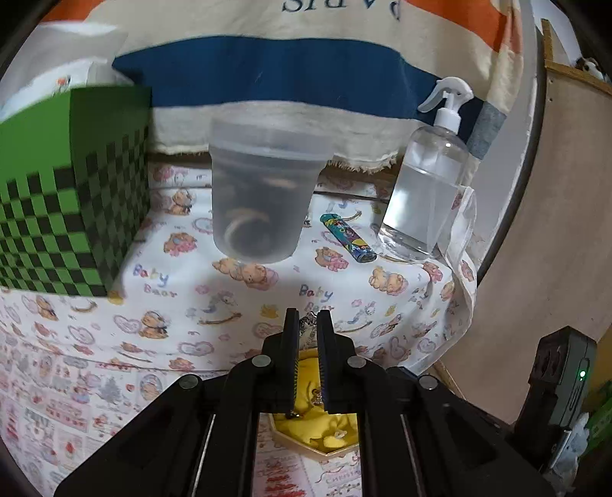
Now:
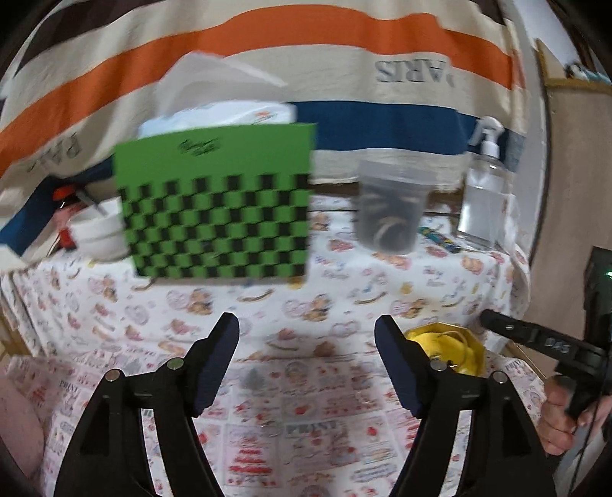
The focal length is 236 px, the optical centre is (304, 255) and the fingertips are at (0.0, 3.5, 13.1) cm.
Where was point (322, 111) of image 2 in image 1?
[181, 55]
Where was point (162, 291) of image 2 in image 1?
[18, 295]
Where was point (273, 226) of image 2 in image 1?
[54, 240]
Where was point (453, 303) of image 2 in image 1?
[353, 329]
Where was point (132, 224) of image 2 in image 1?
out of view
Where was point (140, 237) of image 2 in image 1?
out of view
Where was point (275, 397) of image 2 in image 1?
[128, 415]
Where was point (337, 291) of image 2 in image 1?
[169, 309]
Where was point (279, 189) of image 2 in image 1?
[43, 194]
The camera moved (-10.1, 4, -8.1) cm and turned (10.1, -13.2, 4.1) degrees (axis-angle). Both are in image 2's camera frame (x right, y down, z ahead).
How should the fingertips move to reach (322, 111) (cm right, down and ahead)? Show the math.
Match in image 1: (181, 55)
Lens distortion: too large to triangulate
Depth ≈ 24.6 cm
Right of the camera ≈ 2.1 cm
Down from the camera ≈ -17.5 cm
Offset = (right, down, depth) - fingertips = (2.1, -17.5, 24.6) - (0.0, 3.5, 13.1) = (2.1, -21.0, 11.5) cm
Would closing now pinch that exact spot? no
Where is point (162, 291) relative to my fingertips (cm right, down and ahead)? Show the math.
Match in image 1: (18, 295)
Lens distortion: too large to triangulate
Depth ≈ 22.3 cm
Right of the camera ≈ -15.7 cm
Down from the camera ≈ 4.0 cm
Offset = (right, down, depth) - fingertips = (-15.7, 4.0, 22.3) - (0.0, 3.5, 13.1) = (-15.7, 0.5, 9.2) cm
Would closing now pinch that exact spot? no
